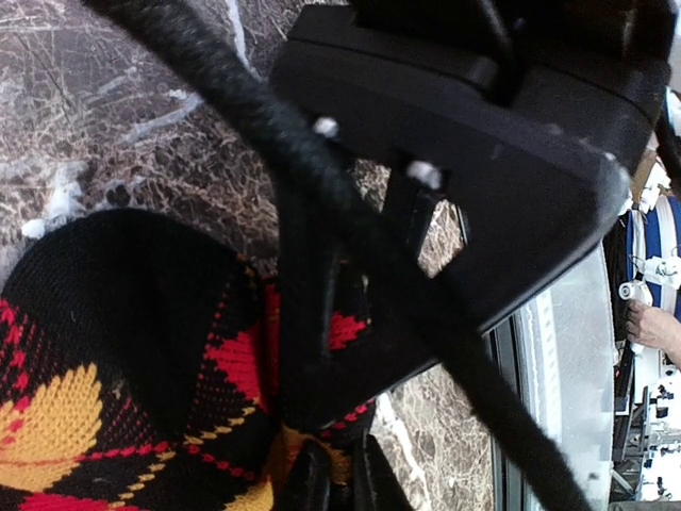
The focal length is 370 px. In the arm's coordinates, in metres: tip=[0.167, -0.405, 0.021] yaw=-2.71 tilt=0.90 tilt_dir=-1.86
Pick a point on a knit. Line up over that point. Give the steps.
Knit: pixel (140, 327)
Where the gripper would land: (314, 441)
Error right in the image ≈ -0.053 m
Error up in the image ≈ 0.034 m
Image right, in the arm's axes = (cos(yaw), sin(yaw)) = (cos(-2.71), sin(-2.71)) = (-0.908, -0.418)
Image up, in the arm's axes = (-sin(yaw), cos(yaw)) = (0.418, -0.908)
Move = error right × image right + error up × image up = -0.053 × (-0.908, -0.418) + 0.034 × (0.418, -0.908) = (0.062, -0.009) m
Target = tip + move = (0.167, -0.405) + (0.062, -0.009) = (0.229, -0.414) m
Distance to move = √(0.062² + (-0.009)²) = 0.063 m
Lined up before moving (within 0.02 m)? 0.063 ≥ 0.02, so no
